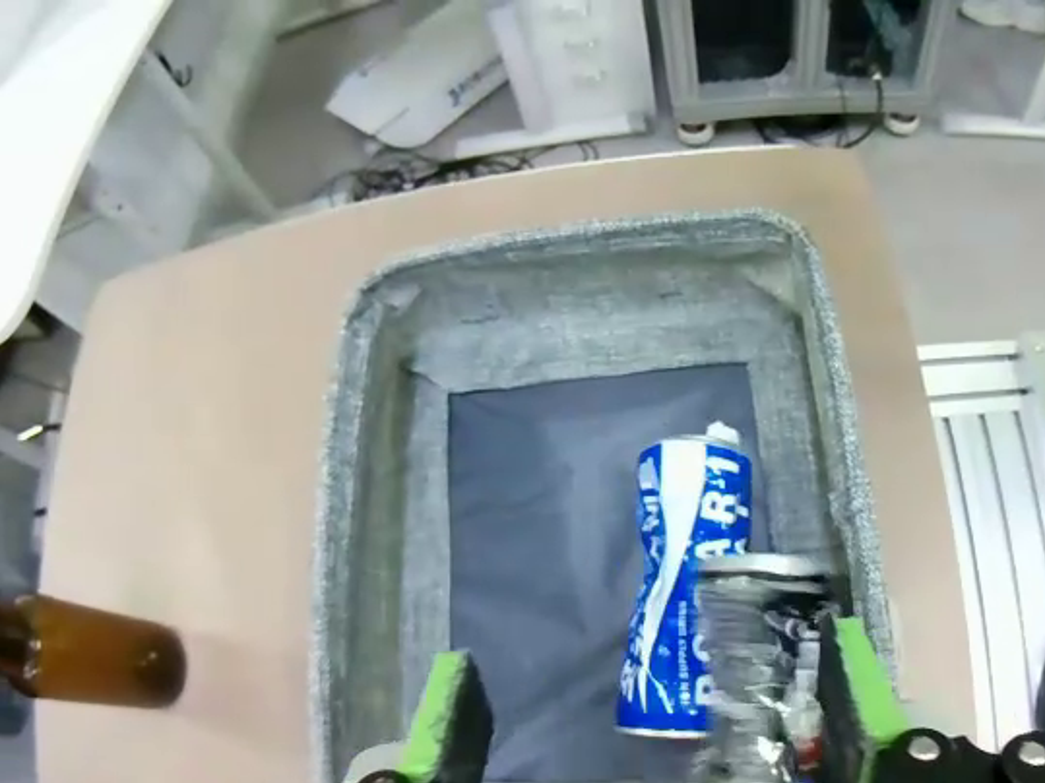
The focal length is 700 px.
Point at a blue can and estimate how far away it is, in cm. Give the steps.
Position in the image: (693, 475)
Opposite edges: (673, 738), (699, 436)
Span in pixels = sqrt((699 - 673)^2 + (738 - 436)^2) = 303 px
Real span: about 12.6 cm
Depth = focal length * real span / span in pixels = 700 * 12.6 / 303 = 29.1 cm
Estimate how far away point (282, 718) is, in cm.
33.7
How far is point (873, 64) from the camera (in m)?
1.311
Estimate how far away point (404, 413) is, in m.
0.359
